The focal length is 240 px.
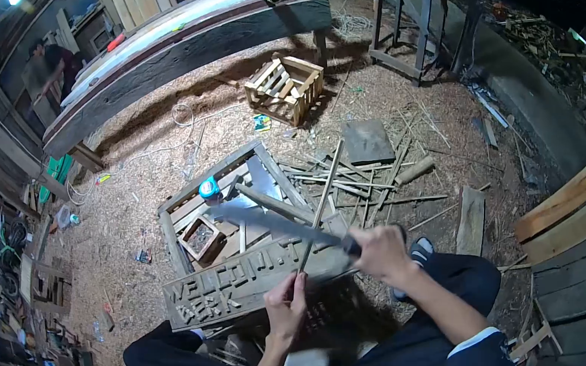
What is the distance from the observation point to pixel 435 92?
115.5 cm

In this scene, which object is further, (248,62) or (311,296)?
(248,62)

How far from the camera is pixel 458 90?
3.748 feet

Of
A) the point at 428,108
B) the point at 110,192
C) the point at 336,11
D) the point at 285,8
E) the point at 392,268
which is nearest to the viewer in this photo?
the point at 392,268

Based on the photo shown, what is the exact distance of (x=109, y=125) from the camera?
1.343m

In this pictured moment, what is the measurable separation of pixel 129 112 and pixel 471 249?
2194mm

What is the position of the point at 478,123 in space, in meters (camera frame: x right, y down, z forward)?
(1.096, -0.357, 1.037)

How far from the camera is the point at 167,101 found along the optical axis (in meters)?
1.306

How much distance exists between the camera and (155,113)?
4.356 feet

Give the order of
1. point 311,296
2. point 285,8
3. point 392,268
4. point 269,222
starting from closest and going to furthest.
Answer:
point 392,268 < point 269,222 < point 311,296 < point 285,8

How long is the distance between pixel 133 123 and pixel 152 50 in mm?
735

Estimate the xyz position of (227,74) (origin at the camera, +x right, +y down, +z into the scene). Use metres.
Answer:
(-0.420, -0.688, 1.335)

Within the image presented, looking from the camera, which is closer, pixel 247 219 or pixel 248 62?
pixel 247 219

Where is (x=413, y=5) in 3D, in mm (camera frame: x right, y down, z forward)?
(589, -889, 799)

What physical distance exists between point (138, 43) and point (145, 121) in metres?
0.555

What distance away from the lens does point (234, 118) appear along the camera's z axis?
1258mm

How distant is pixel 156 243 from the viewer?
1.007 m

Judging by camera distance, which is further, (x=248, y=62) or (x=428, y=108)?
(x=248, y=62)

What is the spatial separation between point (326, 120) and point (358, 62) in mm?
592

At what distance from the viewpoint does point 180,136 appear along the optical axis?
1278mm

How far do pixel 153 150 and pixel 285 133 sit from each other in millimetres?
862

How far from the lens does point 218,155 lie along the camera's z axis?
116.7 cm

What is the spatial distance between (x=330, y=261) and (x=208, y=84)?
1353 millimetres
